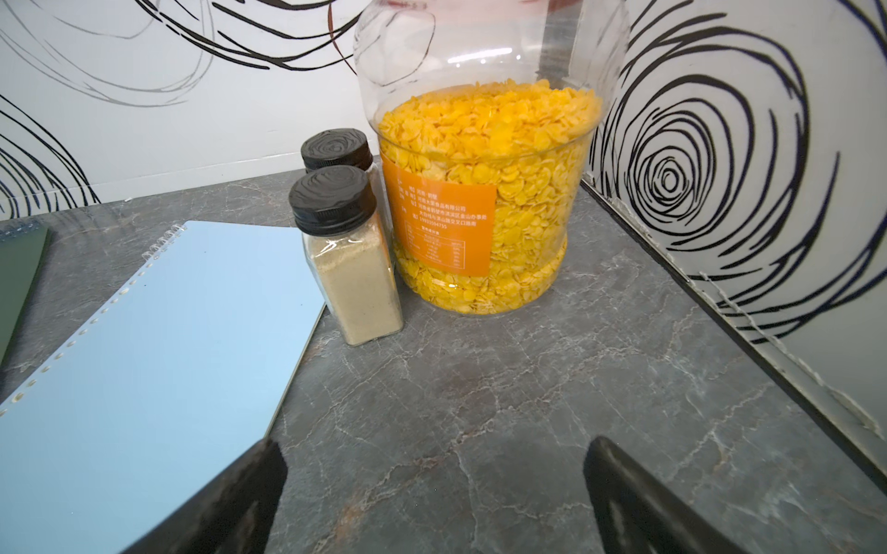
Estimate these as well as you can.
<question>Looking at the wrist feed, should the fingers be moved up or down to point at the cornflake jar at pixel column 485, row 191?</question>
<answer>up</answer>
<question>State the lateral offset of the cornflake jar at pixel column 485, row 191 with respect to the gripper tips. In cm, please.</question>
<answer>right by 2.4 centimetres</answer>
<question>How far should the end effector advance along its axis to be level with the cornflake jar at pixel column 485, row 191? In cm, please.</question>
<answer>9.2 centimetres</answer>
